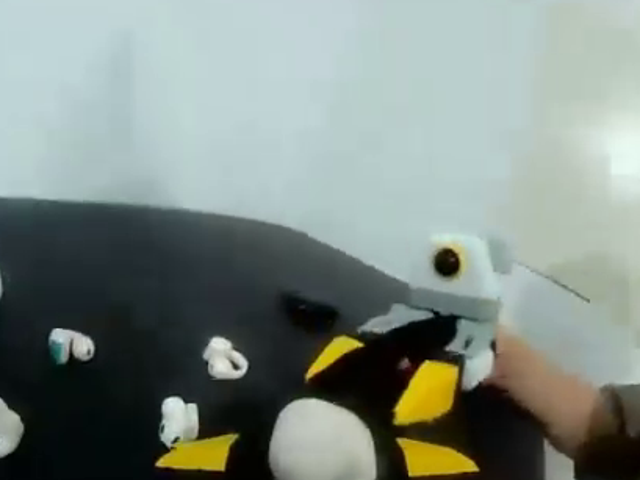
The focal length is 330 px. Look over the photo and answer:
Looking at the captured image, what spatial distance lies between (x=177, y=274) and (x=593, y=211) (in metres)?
0.72

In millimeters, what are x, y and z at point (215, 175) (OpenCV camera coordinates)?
(-225, -144, 687)

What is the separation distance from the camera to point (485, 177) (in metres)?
0.64

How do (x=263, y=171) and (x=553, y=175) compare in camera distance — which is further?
(x=263, y=171)

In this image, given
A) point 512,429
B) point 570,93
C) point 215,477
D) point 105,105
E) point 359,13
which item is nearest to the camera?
point 215,477

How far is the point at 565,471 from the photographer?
1.426ft

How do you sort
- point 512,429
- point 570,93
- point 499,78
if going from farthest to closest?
point 499,78 → point 570,93 → point 512,429

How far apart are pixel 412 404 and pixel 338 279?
383 mm

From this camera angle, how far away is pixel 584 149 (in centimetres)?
50.6

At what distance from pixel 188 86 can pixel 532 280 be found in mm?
774

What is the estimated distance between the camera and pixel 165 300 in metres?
0.24

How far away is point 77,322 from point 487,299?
287 millimetres

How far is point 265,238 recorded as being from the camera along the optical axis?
0.63m

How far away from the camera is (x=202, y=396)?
0.15 metres

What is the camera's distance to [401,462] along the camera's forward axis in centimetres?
8.2

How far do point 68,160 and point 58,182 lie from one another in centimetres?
3.9

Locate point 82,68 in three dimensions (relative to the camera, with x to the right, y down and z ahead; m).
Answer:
(-0.369, -0.292, 0.371)

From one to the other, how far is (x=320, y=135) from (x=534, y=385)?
0.78m

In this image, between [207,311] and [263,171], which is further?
[263,171]

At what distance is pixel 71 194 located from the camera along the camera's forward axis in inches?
17.40

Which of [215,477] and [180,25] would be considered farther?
[180,25]

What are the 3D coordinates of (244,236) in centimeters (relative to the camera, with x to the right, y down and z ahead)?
(-13.5, -0.7, 58.8)

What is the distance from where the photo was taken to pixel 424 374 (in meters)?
0.16
